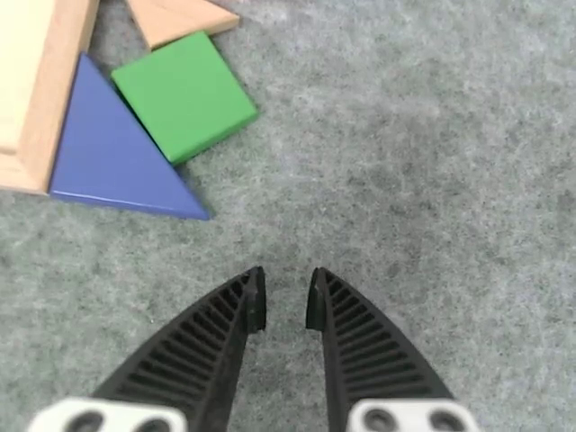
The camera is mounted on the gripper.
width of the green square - 3.5cm
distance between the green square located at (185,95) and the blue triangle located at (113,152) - 3.0cm
